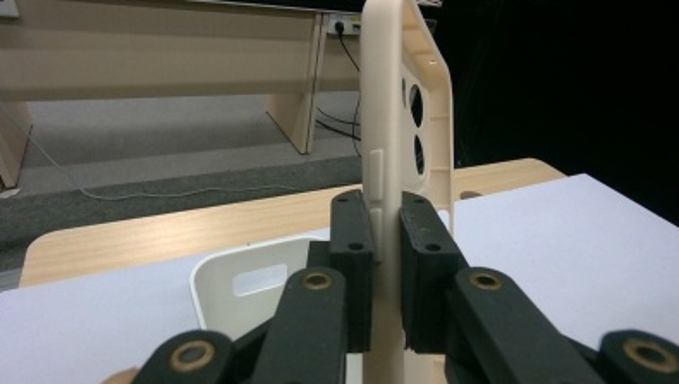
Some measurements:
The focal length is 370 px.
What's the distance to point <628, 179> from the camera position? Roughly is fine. 97 centimeters
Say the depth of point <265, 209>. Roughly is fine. 47 centimeters
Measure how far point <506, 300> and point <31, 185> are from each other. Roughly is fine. 177 centimeters
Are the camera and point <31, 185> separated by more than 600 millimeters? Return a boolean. true
